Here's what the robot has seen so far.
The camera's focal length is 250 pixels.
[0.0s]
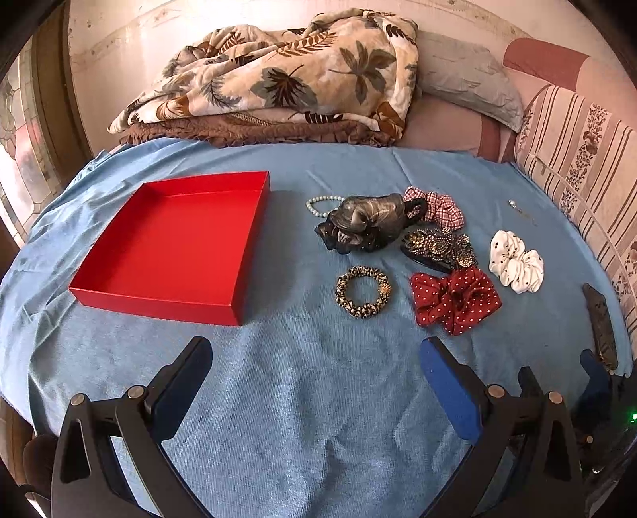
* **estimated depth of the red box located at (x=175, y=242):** 27.9 cm
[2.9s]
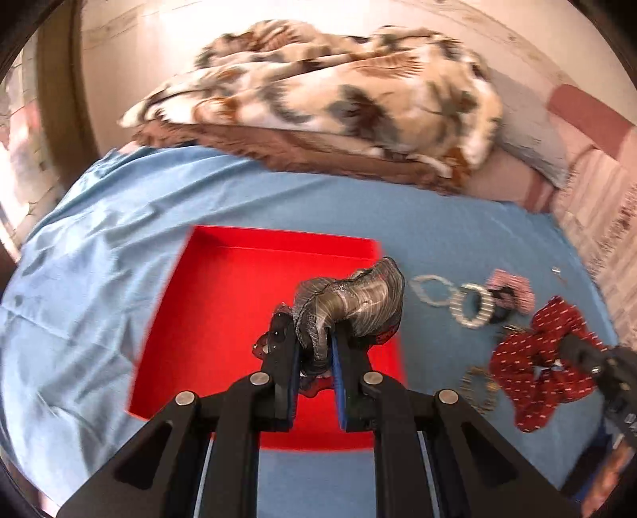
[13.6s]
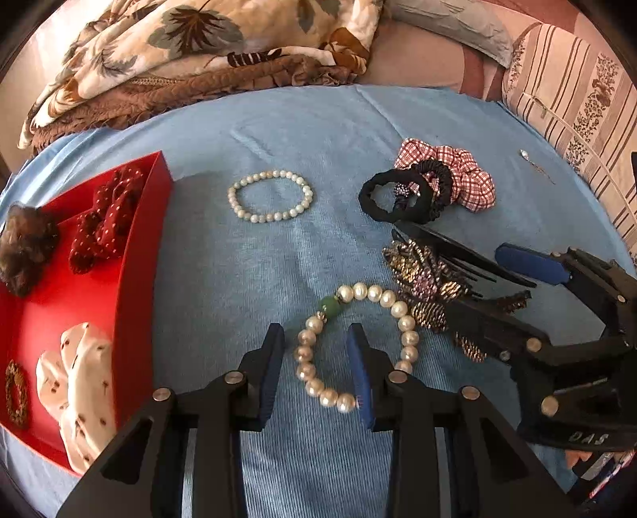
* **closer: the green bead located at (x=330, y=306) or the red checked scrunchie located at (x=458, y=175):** the green bead
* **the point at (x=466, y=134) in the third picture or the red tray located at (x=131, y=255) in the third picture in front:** the red tray located at (x=131, y=255) in the third picture
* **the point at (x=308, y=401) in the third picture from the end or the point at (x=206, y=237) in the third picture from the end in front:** the point at (x=308, y=401) in the third picture from the end
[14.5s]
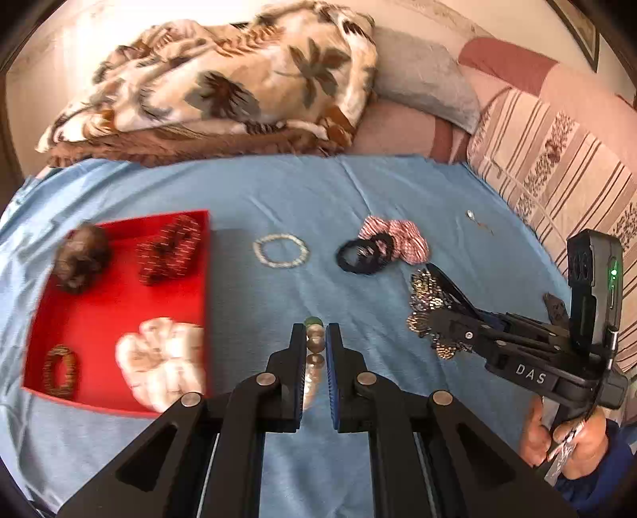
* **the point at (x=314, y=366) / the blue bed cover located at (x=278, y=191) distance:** 31.7 cm
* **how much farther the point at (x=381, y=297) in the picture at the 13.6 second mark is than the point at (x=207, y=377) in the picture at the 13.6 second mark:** 2.6 cm
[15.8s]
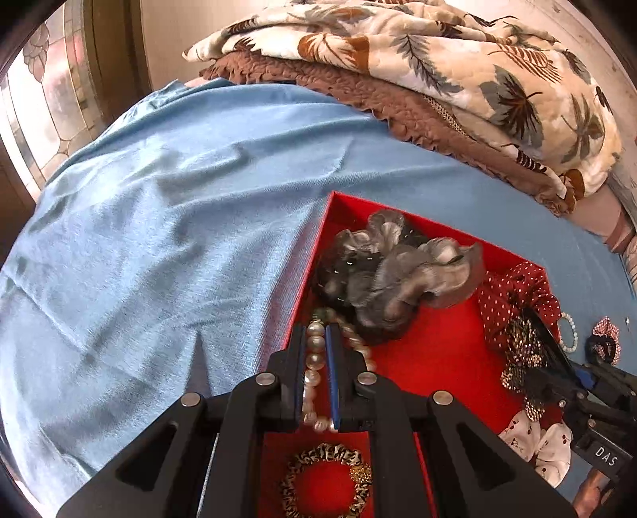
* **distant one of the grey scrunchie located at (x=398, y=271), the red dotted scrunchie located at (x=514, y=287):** the red dotted scrunchie
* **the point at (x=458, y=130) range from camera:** 29.7 cm
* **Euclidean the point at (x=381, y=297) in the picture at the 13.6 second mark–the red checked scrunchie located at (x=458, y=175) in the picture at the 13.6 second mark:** 11.9 cm
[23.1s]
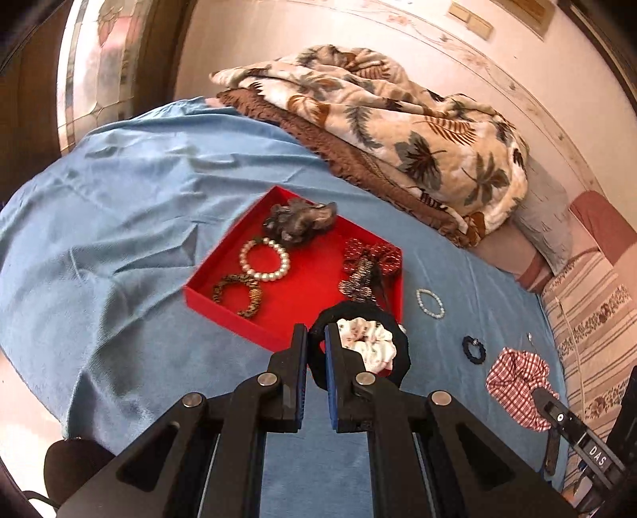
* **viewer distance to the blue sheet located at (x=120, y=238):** 22.8 cm
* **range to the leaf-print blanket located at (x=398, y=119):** 48.7 cm
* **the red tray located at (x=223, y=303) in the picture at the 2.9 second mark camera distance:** 25.1 cm
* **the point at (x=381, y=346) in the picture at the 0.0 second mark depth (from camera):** 20.1 cm
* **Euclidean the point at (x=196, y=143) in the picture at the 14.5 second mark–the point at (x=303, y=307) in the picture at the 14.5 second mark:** 39.6 cm
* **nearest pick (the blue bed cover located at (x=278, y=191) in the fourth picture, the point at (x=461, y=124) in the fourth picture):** the blue bed cover located at (x=278, y=191) in the fourth picture
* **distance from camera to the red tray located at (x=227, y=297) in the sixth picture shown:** 25.1 cm
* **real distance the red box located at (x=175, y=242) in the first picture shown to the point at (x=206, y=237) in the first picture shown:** 4.4 cm
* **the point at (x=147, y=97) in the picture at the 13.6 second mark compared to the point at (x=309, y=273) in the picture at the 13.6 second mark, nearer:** the point at (x=309, y=273) in the picture at the 13.6 second mark
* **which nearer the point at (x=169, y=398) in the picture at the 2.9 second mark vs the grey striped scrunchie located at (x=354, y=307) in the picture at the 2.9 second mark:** the grey striped scrunchie located at (x=354, y=307) in the picture at the 2.9 second mark
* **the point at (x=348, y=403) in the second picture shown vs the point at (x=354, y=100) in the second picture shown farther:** the point at (x=354, y=100) in the second picture shown
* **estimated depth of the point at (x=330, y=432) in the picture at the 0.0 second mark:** 14.9 cm
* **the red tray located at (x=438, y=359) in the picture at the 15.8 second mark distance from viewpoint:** 14.9 cm
